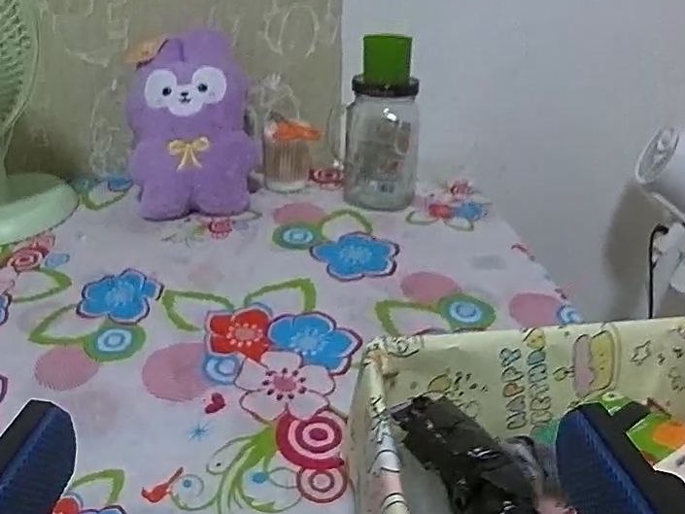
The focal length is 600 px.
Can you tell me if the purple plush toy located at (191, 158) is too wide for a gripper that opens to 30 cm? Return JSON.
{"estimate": false}

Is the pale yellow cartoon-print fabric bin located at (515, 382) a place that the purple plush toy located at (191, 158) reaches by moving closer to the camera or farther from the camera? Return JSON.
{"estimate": "closer"}

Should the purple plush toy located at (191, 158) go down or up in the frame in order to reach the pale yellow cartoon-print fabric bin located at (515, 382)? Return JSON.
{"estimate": "down"}

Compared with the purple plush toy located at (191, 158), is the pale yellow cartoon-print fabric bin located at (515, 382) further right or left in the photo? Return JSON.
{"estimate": "right"}

